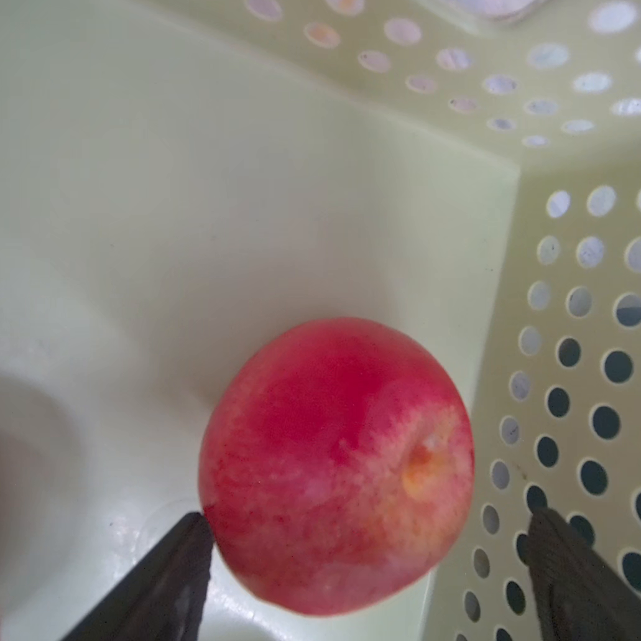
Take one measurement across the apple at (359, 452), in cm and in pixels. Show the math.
True span ≈ 6.0 cm
Endpoints: (213, 531), (461, 398)
Span in the image = √((461 − 213)² + (531 − 398)²) = 281 px
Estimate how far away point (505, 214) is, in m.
0.156
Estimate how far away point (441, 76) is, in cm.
10.8
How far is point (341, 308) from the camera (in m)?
0.135
